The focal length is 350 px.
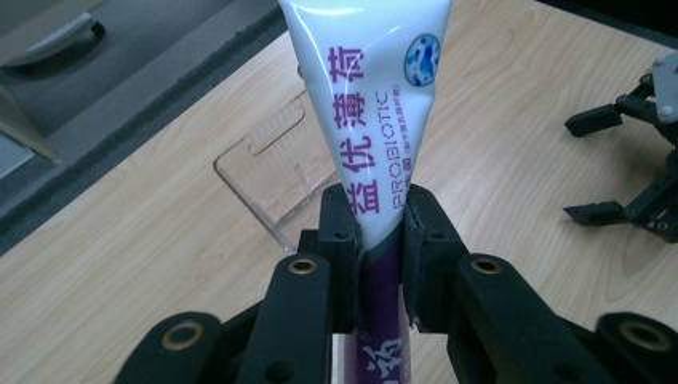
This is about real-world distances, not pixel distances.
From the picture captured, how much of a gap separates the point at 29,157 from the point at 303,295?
1539mm

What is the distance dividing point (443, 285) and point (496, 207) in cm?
27.0

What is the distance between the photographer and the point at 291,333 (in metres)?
0.05

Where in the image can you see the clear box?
(275, 170)

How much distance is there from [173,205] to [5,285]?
18.3cm

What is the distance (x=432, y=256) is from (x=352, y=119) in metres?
0.04

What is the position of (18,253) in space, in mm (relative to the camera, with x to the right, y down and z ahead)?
(-343, 66, 369)

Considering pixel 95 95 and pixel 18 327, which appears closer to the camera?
pixel 18 327

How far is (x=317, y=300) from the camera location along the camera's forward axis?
6.2 centimetres

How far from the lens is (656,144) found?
1.071ft

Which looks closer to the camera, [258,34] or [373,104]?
[373,104]

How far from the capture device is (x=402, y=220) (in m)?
0.09

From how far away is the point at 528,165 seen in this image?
1.097ft

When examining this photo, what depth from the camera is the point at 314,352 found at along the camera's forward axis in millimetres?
51

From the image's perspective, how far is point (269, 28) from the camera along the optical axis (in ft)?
4.58

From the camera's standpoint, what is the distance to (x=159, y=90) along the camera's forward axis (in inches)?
51.10

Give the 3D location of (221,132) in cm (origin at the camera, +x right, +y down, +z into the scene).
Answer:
(-13.8, -7.1, 40.7)

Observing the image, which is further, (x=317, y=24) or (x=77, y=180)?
(x=77, y=180)
